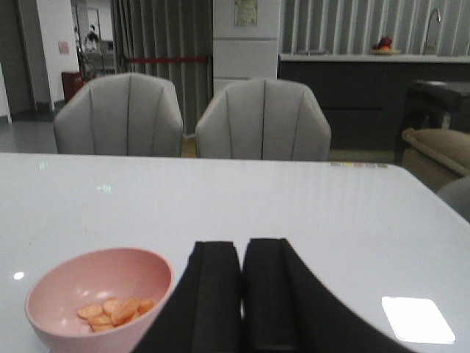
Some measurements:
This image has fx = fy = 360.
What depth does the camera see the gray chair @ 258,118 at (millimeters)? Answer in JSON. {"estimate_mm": 1351}
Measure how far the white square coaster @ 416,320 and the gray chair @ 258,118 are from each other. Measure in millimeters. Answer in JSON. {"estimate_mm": 1023}
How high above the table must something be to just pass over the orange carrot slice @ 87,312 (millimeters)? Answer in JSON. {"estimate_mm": 18}
